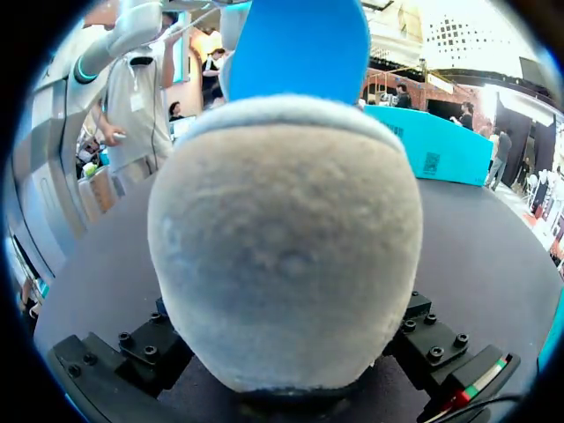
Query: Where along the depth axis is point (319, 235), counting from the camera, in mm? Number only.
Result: 37
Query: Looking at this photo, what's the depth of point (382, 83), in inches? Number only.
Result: 170
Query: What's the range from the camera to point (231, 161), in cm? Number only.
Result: 4
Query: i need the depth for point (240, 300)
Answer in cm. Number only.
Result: 4
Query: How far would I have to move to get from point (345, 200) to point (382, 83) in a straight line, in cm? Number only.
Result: 666
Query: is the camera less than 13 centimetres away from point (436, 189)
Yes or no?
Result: no
